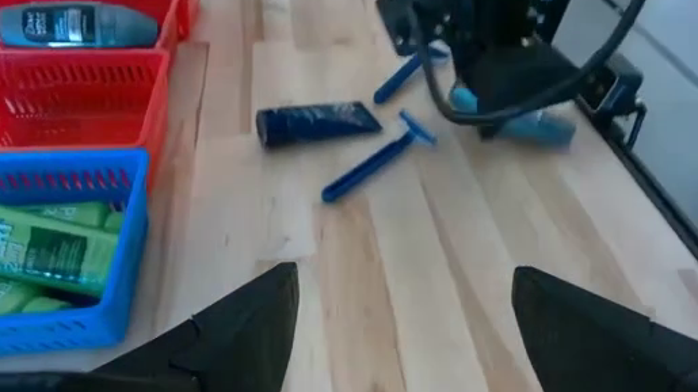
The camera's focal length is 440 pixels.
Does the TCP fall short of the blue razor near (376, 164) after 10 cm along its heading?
Yes.
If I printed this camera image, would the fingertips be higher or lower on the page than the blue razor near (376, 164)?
Lower.
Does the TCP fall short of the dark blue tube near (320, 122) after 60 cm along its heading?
No.
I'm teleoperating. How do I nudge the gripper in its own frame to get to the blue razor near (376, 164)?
Left 0.4 cm; down 3.2 cm; forward 24.2 cm.
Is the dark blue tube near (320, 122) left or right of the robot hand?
Left.
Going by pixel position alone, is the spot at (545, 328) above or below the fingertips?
Below.
